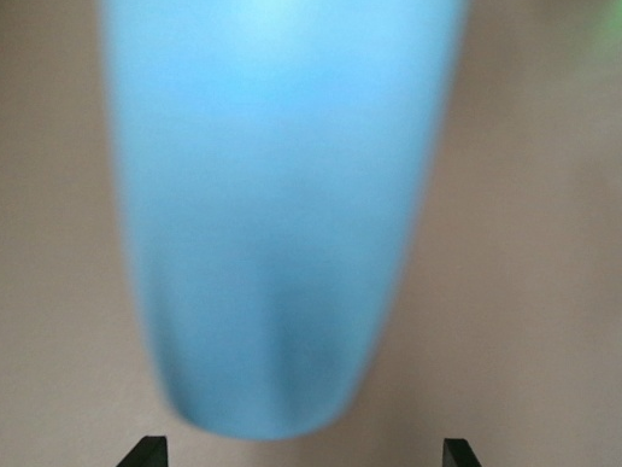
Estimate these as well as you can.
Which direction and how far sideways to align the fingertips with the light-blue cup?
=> left by 3.0 centimetres
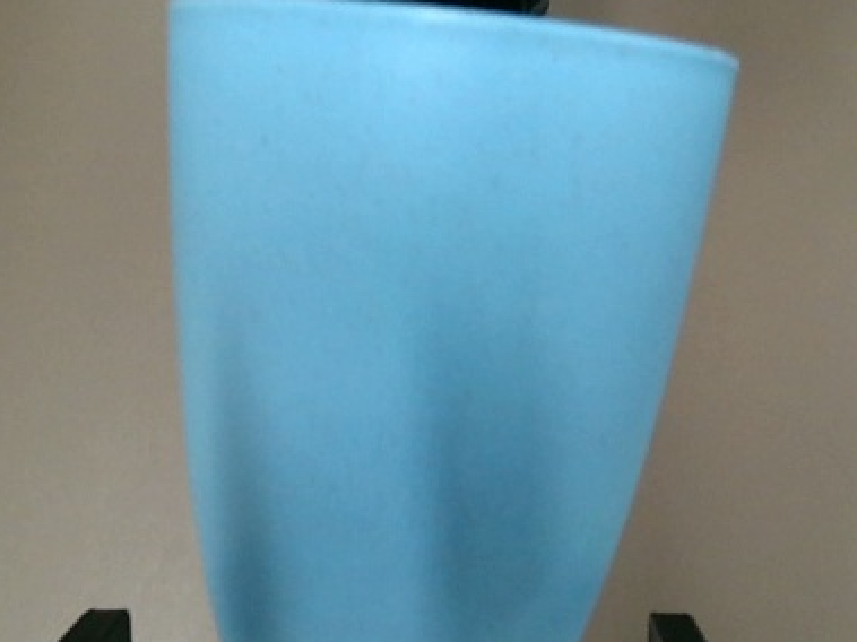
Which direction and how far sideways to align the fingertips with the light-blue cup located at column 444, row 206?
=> right by 1.0 centimetres
